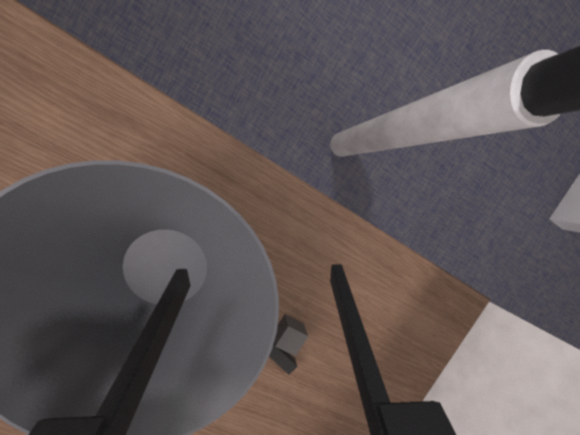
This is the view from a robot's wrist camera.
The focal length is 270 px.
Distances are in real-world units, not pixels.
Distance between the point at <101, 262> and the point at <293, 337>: 22.7 centimetres
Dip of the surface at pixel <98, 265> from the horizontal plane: 57 deg
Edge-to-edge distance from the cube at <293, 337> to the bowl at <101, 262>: 7.8 centimetres
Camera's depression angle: 77 deg
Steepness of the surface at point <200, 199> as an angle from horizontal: 58 deg
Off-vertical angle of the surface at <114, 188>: 32 deg
